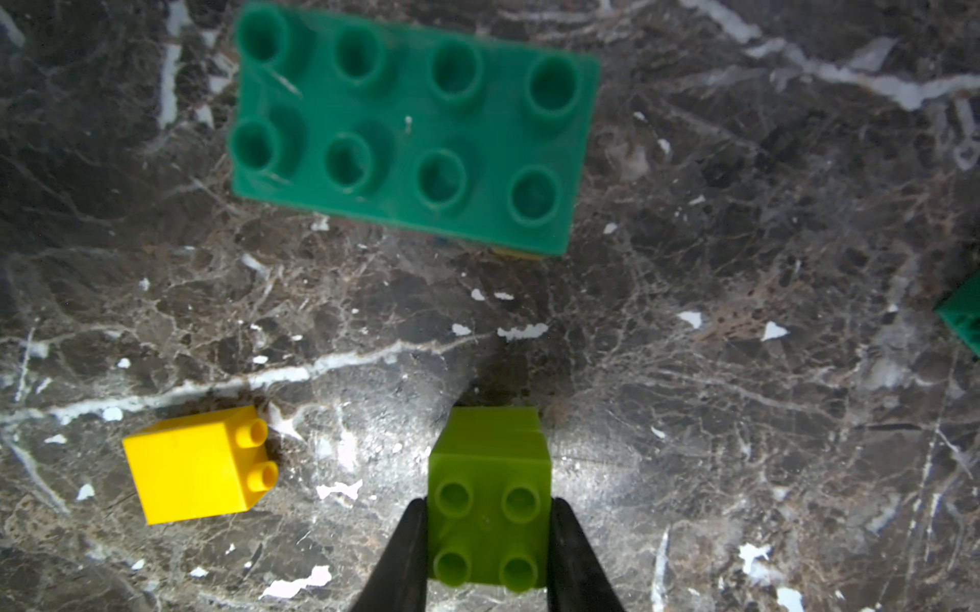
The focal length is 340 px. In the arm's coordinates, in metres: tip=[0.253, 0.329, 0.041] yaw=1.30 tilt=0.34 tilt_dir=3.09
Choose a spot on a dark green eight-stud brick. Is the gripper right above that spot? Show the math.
Dark green eight-stud brick: at (414, 127)
Where the gripper would land: (486, 510)
Gap right in the picture ≈ -0.011 m
Gap up in the picture ≈ 0.085 m
Picture right, in the arm's axes = (cos(yaw), sin(yaw)) = (cos(1.30), sin(1.30)) = (0.267, 0.964)
Picture up, in the arm's axes = (-sin(yaw), cos(yaw)) = (-0.964, 0.267)
Move = gap right * picture right + gap up * picture up = -0.011 * (0.267, 0.964) + 0.085 * (-0.964, 0.267) = (-0.085, 0.012) m
Target = tip + move = (0.253, 0.329) + (-0.085, 0.012) = (0.168, 0.341) m
Length of the move = sqrt((-0.085)^2 + 0.012^2) = 0.086 m
Lined up (within 0.02 m)? 0.086 >= 0.02, so no
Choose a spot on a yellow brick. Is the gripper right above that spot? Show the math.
Yellow brick: at (196, 465)
Where the gripper would land: (486, 510)
Gap right in the picture ≈ -0.102 m
Gap up in the picture ≈ -0.001 m
Picture right, in the arm's axes = (cos(yaw), sin(yaw)) = (cos(1.30), sin(1.30)) = (0.267, 0.964)
Picture up, in the arm's axes = (-sin(yaw), cos(yaw)) = (-0.964, 0.267)
Move = gap right * picture right + gap up * picture up = -0.102 * (0.267, 0.964) + (-0.001) * (-0.964, 0.267) = (-0.026, -0.099) m
Target = tip + move = (0.253, 0.329) + (-0.026, -0.099) = (0.227, 0.230) m
Length of the move = sqrt((-0.026)^2 + (-0.099)^2) = 0.102 m
Lined up (within 0.02 m)? 0.102 >= 0.02, so no
